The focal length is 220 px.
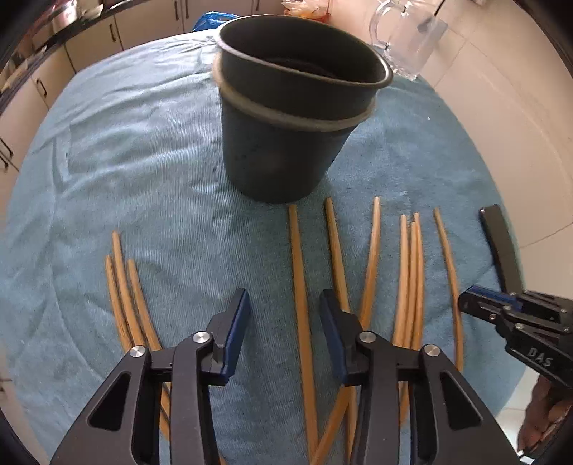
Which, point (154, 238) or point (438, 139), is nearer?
point (154, 238)

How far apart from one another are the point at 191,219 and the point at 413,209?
176 millimetres

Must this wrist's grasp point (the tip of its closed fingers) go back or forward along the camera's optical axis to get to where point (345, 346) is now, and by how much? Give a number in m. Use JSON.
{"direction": "back", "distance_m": 0.058}

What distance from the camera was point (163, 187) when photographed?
13.7cm

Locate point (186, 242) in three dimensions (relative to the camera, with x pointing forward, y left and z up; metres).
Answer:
(0.129, 0.062, -0.003)

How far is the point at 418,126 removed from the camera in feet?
0.701

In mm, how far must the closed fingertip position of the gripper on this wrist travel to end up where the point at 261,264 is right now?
23

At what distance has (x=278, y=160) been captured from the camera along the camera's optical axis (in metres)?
0.100

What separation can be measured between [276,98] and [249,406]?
0.155 m

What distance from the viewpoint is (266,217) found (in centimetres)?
14.3

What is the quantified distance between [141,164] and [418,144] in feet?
0.902

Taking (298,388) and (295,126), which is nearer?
(295,126)

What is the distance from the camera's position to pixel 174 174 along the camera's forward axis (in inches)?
5.56

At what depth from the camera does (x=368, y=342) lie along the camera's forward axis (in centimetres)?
7.1

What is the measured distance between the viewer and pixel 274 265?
0.439ft

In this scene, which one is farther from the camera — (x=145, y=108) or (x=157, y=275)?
(x=145, y=108)

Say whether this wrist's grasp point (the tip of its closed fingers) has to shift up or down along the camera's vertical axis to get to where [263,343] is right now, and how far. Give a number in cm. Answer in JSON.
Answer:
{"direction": "down", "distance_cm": 2.7}

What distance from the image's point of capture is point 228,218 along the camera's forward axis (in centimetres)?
13.8

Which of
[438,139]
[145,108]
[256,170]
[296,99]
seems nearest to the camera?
[296,99]

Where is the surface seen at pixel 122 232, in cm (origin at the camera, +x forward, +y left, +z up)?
(12.2, 11.2, 0.4)

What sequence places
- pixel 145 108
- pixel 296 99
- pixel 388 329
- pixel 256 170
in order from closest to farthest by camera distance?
pixel 296 99
pixel 256 170
pixel 388 329
pixel 145 108

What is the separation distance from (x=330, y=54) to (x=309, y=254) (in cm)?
12.4

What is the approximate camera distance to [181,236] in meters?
0.129

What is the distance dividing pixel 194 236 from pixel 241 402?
108 millimetres

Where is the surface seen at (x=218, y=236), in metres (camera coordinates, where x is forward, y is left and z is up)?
(0.133, 0.041, 0.001)

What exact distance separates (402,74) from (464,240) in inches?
12.11

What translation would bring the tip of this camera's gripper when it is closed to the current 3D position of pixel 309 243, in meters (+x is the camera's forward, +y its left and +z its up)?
(0.012, -0.016, 0.032)
